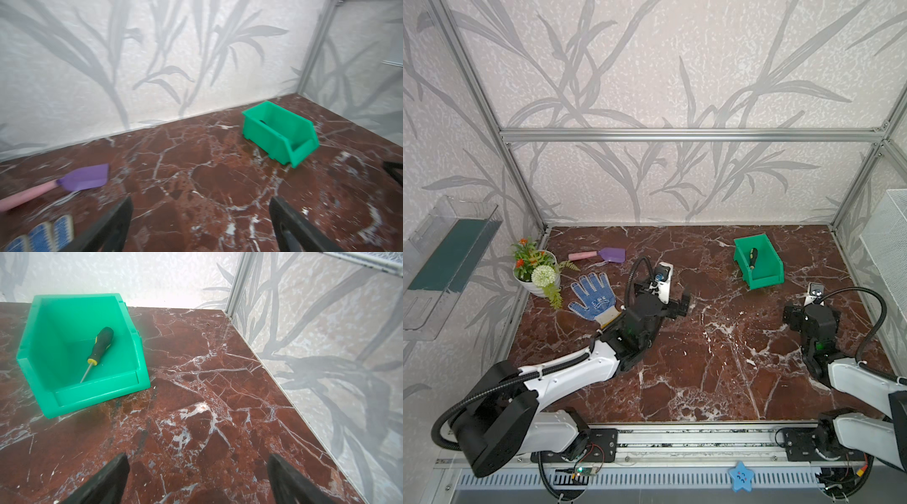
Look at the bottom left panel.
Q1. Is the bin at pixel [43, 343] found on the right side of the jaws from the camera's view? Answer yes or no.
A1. No.

